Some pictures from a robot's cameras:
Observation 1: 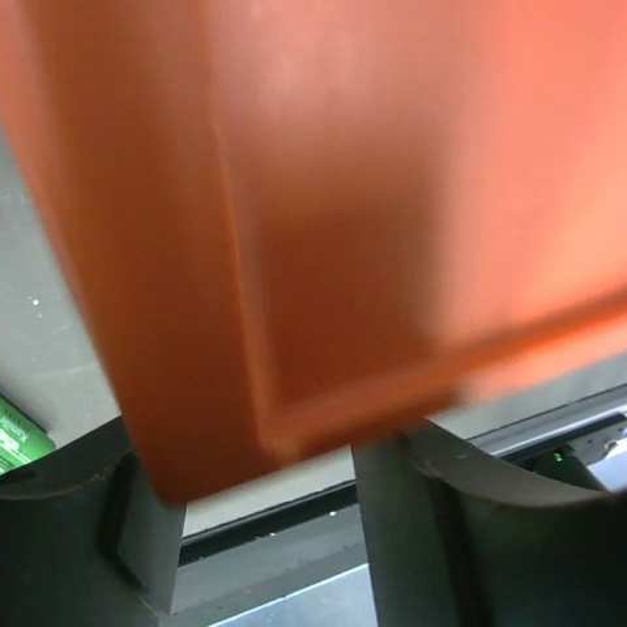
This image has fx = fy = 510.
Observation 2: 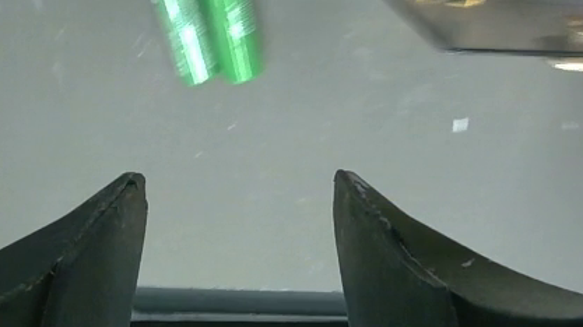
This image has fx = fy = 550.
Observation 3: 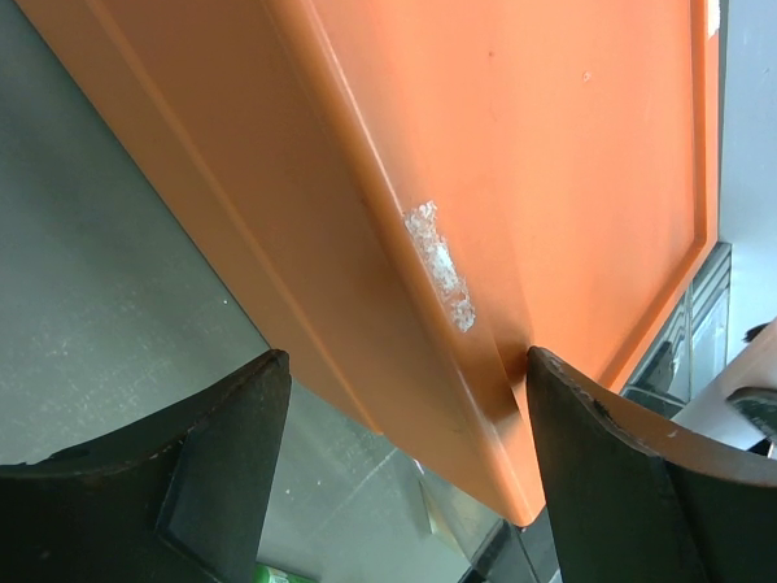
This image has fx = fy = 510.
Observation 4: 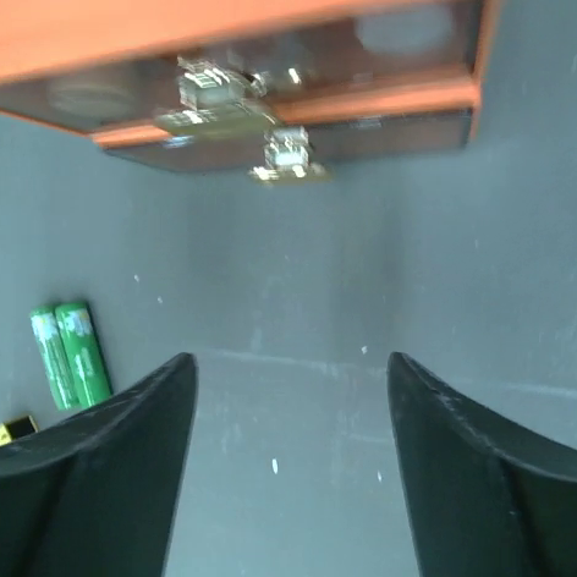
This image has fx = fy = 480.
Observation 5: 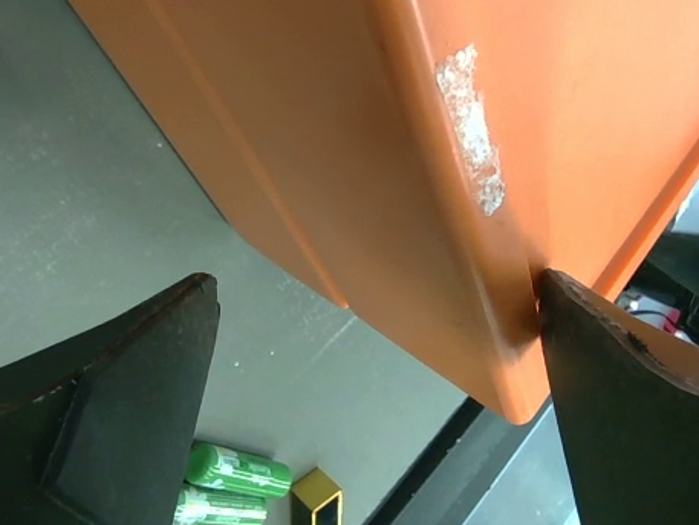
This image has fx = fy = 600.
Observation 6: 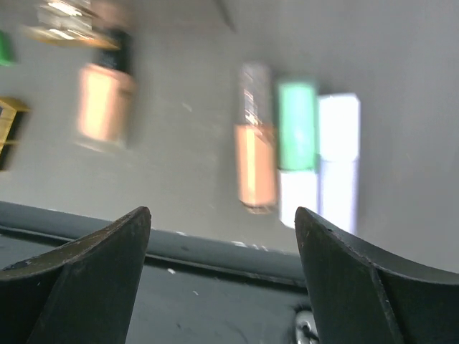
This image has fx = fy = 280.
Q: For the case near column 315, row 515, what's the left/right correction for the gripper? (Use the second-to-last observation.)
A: Left 1.3 in
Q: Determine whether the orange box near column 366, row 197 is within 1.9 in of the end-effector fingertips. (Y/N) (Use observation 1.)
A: N
